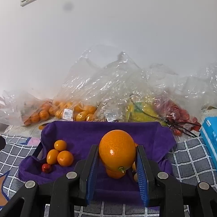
Say the depth of pixel (62,131). (Unit: millimeters) Roughly is fine.
415

What's farther from the viewpoint: pixel (189,70) or the small red fruit @ (45,168)?
pixel (189,70)

Is pixel (53,166) nearer the camera than pixel (90,38) is? Answer yes or no.
yes

distance the small red fruit @ (45,168) and pixel (189,70)
(Unit: millimeters) Roughly is fine.
542

